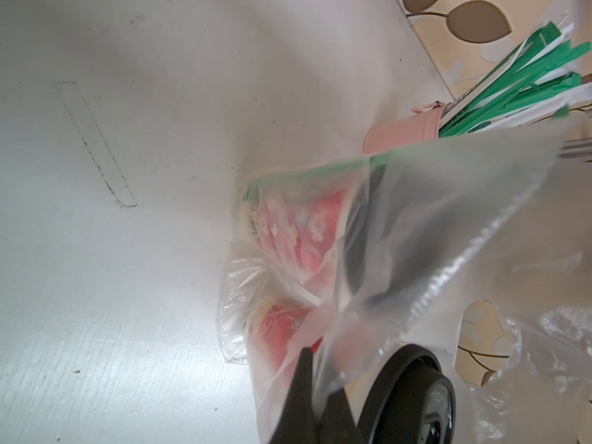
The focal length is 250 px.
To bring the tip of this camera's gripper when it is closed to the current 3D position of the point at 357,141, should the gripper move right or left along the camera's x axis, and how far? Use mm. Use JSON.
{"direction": "right", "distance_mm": 84}

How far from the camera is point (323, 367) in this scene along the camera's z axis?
81 mm

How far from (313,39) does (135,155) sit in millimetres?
244

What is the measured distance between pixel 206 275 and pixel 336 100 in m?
0.264

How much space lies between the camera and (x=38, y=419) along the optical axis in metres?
0.188

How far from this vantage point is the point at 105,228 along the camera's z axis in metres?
0.204

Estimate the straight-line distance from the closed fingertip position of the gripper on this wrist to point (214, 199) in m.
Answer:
0.190

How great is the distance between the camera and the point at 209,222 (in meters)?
0.247

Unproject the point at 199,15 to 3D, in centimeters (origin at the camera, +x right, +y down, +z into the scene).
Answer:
(-8.8, -17.8, 23.5)

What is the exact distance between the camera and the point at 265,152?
27.8 cm

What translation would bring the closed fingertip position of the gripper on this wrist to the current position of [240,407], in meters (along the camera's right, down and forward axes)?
(-0.067, 0.136, 0.178)

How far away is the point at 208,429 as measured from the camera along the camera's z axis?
254mm

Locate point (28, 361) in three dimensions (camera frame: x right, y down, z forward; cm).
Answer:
(-18.0, 8.8, 18.5)

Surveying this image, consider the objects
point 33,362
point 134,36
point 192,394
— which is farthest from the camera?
point 192,394

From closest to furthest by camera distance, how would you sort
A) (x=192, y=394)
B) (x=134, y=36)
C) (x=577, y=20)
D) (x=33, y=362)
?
(x=33, y=362), (x=134, y=36), (x=192, y=394), (x=577, y=20)

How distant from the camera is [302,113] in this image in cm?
30.4

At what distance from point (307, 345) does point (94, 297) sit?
0.616ft

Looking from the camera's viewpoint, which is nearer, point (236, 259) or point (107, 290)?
point (107, 290)

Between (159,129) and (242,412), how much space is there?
10.96 inches

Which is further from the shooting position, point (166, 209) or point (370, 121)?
point (370, 121)

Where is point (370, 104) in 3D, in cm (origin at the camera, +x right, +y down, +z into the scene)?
(11.7, -17.1, 37.5)

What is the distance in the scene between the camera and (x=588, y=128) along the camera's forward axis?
519 mm

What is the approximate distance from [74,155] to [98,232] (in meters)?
0.054

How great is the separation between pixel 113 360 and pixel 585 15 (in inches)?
29.29

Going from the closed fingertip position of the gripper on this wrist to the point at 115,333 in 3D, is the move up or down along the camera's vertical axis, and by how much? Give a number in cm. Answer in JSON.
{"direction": "down", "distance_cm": 3.3}

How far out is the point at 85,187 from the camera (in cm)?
19.7

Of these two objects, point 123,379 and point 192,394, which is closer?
point 123,379
